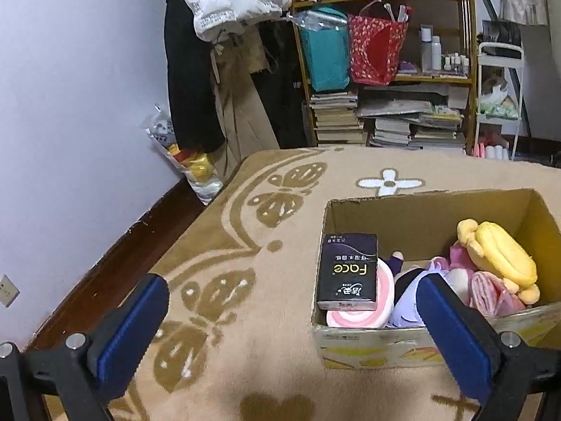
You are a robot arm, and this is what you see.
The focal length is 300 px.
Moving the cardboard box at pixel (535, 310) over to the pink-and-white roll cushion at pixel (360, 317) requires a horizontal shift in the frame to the left.
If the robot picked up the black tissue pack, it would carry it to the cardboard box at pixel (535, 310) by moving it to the right in the frame.
